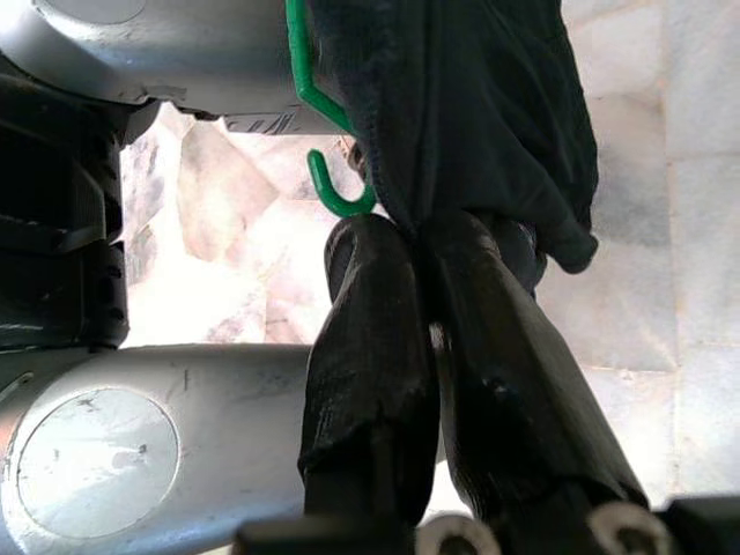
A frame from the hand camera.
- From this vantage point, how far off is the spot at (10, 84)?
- roughly 21.2 cm
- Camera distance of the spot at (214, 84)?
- roughly 25.2 cm
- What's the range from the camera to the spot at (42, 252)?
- roughly 20.1 cm
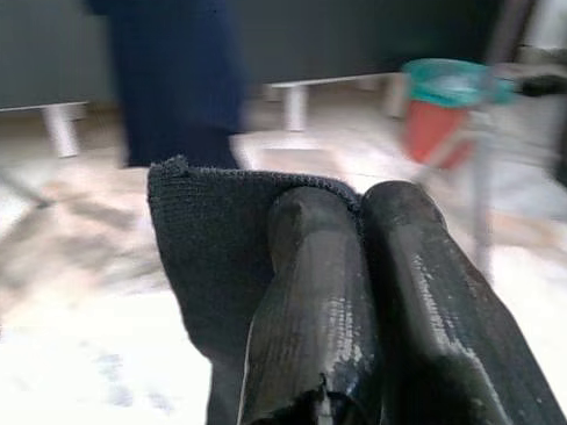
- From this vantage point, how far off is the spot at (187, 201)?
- roughly 10.4 cm
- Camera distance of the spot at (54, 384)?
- roughly 85.4 cm
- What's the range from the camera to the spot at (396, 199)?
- roughly 9.1 cm
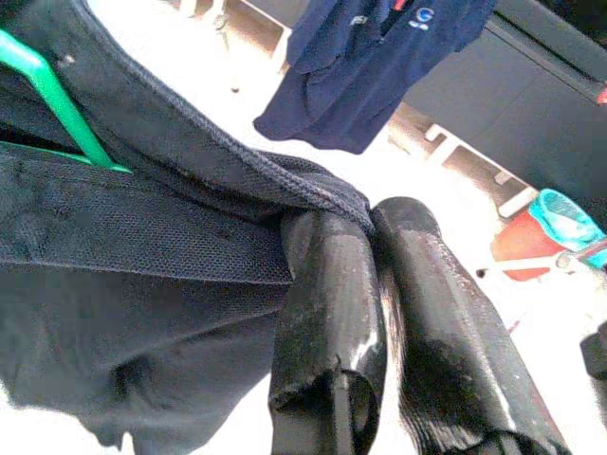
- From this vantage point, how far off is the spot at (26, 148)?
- roughly 11.5 cm
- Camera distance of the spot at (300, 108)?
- roughly 91.1 cm
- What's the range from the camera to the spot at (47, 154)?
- roughly 11.3 cm
